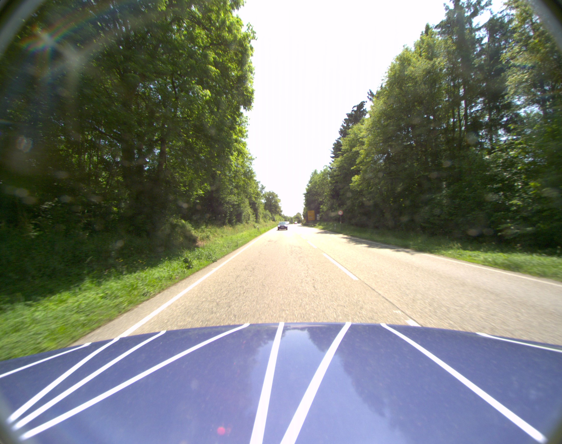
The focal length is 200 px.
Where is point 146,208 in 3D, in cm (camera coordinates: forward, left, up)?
(961, 659, 74)

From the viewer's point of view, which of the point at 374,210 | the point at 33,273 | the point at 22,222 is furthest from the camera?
the point at 374,210

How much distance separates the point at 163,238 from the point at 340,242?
11.5 metres

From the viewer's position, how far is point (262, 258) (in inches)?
350

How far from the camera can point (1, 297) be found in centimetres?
422

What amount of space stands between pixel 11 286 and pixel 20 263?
1.01 m

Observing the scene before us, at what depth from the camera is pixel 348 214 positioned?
34523 millimetres

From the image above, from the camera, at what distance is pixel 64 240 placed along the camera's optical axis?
7.02 m

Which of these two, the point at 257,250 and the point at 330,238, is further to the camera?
the point at 330,238

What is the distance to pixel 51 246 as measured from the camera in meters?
5.96

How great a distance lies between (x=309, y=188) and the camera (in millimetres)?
74078

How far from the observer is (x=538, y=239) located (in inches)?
302

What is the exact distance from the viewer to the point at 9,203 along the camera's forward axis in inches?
228

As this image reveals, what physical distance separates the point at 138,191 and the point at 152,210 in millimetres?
1224

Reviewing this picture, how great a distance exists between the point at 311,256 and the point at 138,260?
7.36m

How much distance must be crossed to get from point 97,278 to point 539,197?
16.6 m

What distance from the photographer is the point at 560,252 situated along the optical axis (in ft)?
26.6

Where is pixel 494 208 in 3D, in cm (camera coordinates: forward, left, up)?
(959, -1034, 74)

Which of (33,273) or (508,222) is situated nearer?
(33,273)

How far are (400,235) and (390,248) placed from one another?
6890 mm

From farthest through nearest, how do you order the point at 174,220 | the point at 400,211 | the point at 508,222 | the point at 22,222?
the point at 400,211, the point at 174,220, the point at 508,222, the point at 22,222

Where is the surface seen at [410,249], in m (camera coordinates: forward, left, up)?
(10.09, -6.57, -1.31)

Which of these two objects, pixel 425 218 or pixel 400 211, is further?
pixel 400 211
